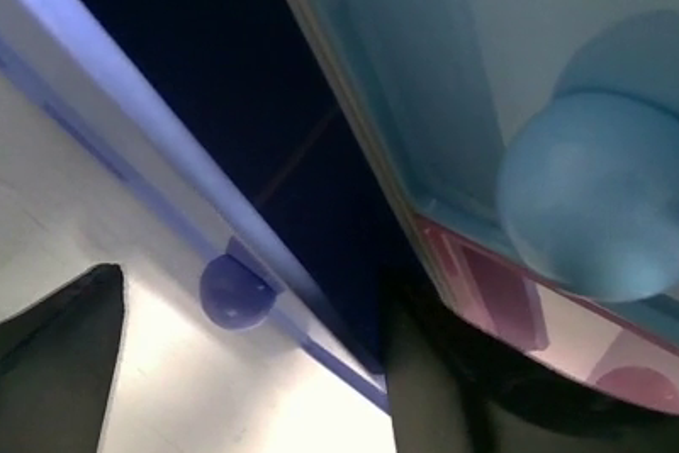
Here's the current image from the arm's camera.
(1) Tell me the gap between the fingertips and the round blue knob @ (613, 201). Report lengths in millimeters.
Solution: 102mm away.
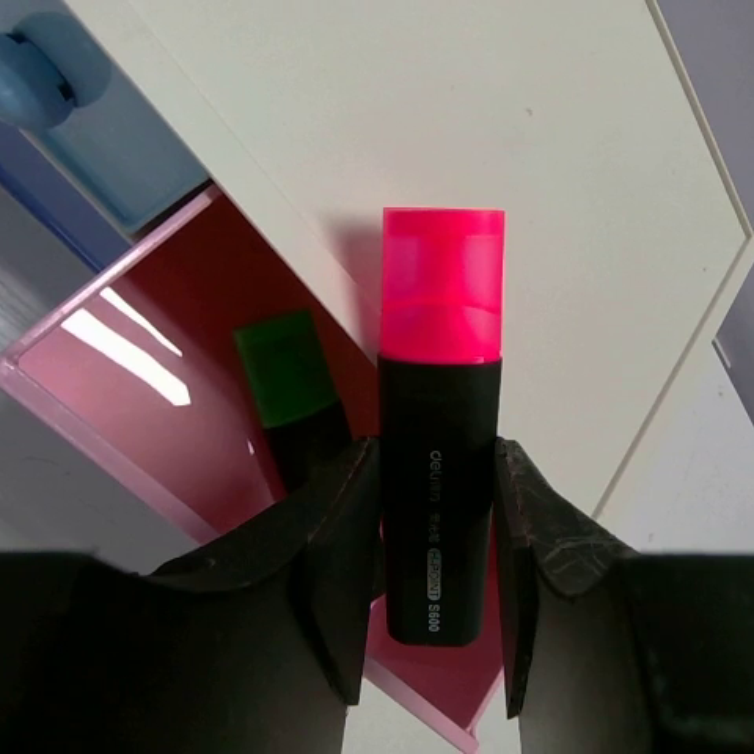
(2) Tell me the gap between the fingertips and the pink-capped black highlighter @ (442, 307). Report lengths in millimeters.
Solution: 39mm away.
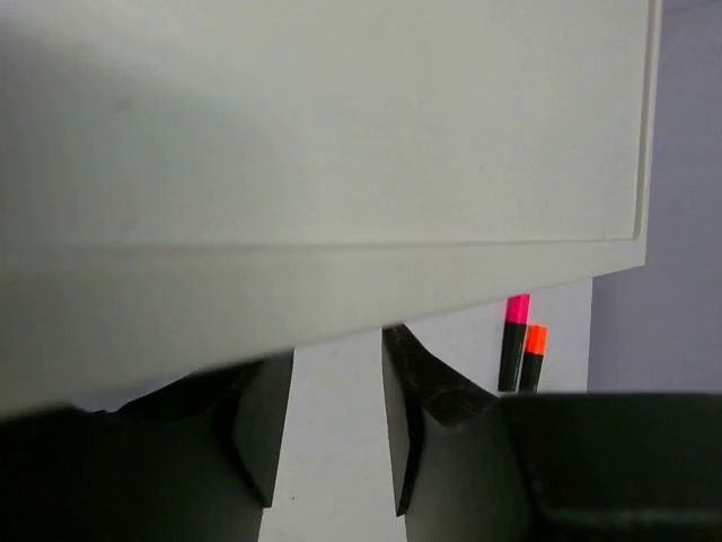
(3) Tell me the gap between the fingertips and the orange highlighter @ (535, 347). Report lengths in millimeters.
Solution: 416mm away.
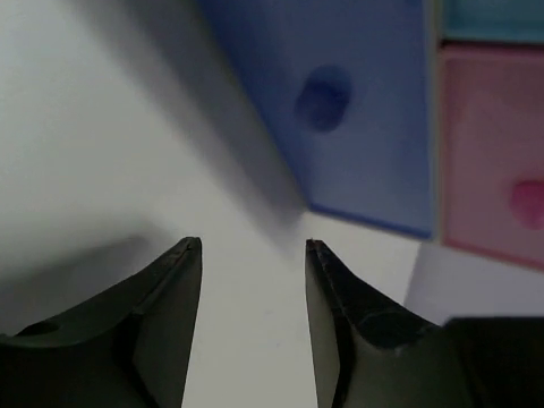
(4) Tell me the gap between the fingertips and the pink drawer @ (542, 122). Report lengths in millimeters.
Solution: 100mm away.
